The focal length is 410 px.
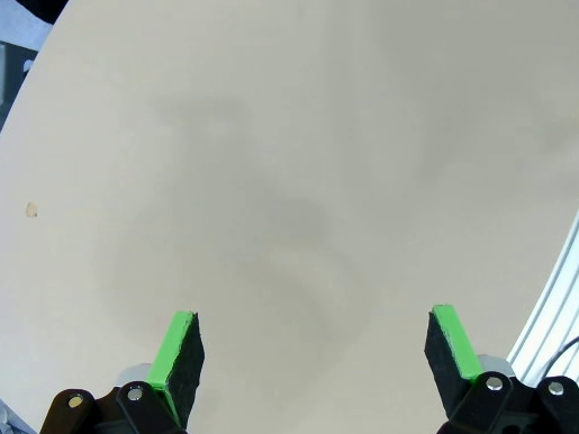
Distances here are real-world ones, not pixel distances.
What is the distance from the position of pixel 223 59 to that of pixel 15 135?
263mm

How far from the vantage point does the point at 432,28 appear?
1.098ft

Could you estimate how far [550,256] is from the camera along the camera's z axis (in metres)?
0.317

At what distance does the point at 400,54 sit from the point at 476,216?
0.159 meters

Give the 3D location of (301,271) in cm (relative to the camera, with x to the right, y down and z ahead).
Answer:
(1.0, 4.7, 34.7)

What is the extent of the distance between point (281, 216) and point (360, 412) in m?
0.190

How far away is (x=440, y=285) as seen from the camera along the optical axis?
331mm

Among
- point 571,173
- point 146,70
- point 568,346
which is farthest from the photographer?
point 568,346

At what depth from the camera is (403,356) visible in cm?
33.4

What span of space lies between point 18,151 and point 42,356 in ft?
0.757

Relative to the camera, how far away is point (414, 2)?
33.7cm

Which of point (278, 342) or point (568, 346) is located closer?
point (278, 342)

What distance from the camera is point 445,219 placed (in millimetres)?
332

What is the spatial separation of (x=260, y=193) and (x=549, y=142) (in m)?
0.270

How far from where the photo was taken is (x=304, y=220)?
1.139 ft

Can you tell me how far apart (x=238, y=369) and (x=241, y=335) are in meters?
0.033

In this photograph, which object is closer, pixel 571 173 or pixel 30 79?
pixel 571 173

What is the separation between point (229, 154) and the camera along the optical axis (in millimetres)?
356

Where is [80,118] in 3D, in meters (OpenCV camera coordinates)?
(-0.218, -0.100, 0.379)

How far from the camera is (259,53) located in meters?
0.355

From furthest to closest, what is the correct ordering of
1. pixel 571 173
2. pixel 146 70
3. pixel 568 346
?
pixel 568 346 → pixel 146 70 → pixel 571 173

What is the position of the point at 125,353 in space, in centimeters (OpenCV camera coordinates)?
(-16.3, 13.5, 36.7)

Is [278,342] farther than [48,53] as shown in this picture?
No
